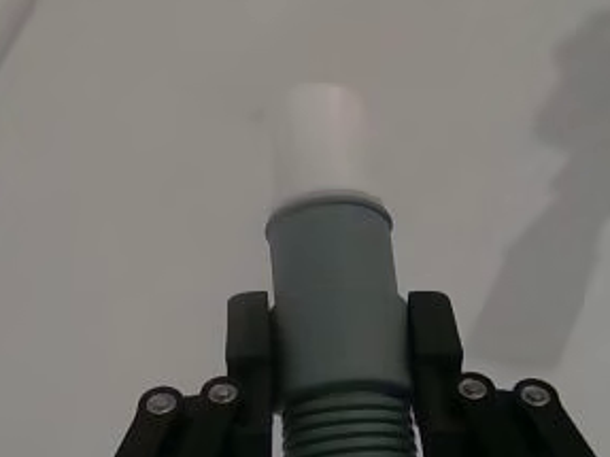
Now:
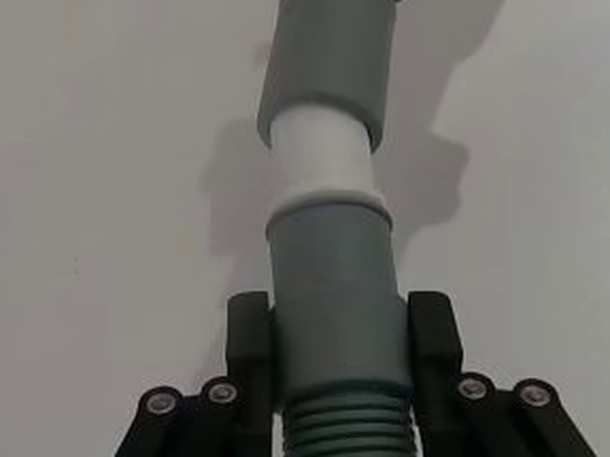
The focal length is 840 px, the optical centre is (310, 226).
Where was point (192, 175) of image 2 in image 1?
[508, 115]
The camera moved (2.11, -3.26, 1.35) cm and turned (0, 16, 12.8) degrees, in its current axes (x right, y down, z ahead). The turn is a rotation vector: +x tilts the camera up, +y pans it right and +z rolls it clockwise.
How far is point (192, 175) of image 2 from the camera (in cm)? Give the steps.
In image 1: (508, 115)
Lens distortion: small
Corrected for the turn = (508, 115) rotated by (0, -16, -12.8) degrees = (243, 103)
Parallax in y = 103 - 175 = -72 px
Pixels from centre = 103 - 226 = -123 px
Depth = (focal length * move down - pixels from centre * move ahead) / parallax = (840 * (-3.26) - (-123) * 1.35) / (-72) = (-2738.4 - (-166.05)) / (-72) = -2572.35 / (-72) = 35.7 cm
